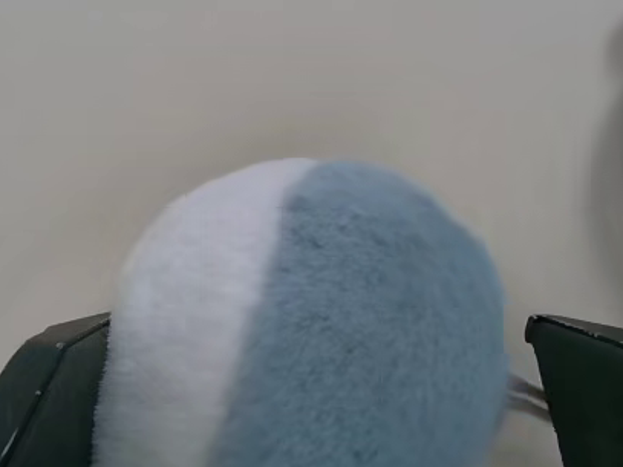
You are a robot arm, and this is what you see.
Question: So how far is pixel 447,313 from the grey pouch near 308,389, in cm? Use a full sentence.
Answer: The vector from pixel 447,313 to the grey pouch near 308,389 has a length of 2.4 cm.

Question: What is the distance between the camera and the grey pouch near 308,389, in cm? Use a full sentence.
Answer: From the lens, the grey pouch near 308,389 is about 7.9 cm away.

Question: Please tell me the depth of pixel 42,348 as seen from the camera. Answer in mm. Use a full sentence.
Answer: Looking through the camera, pixel 42,348 is about 73 mm away.

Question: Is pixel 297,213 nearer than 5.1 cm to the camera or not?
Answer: no

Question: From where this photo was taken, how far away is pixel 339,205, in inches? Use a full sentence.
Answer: The z-distance from the camera to pixel 339,205 is 3.6 in.

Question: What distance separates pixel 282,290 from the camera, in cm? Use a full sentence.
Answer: The distance between the lens and pixel 282,290 is 8.2 cm.

